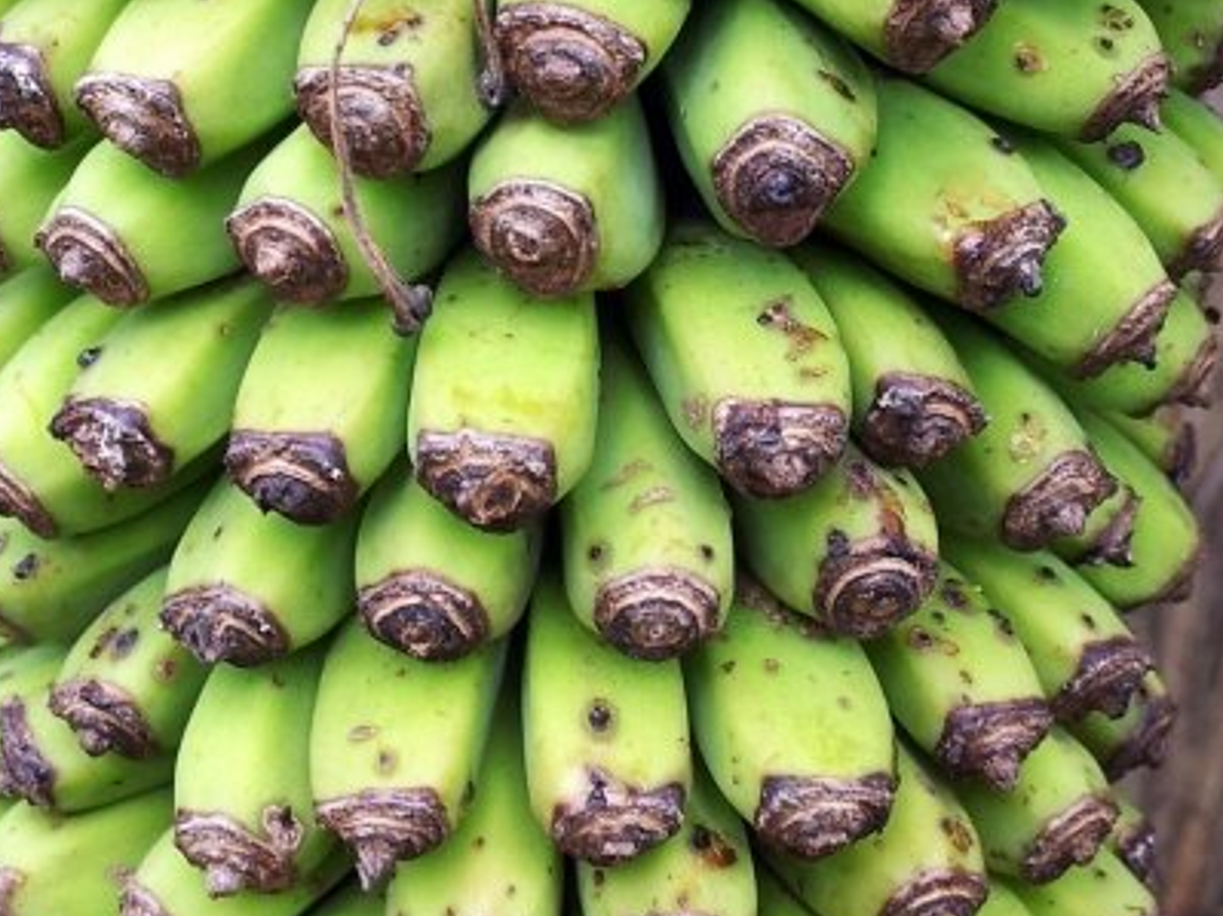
The span of the green banana at pixel 645,525 from edge to edge is 0.028 m.
The camera sees the green banana at pixel 645,525 at a depth of 0.508 m.
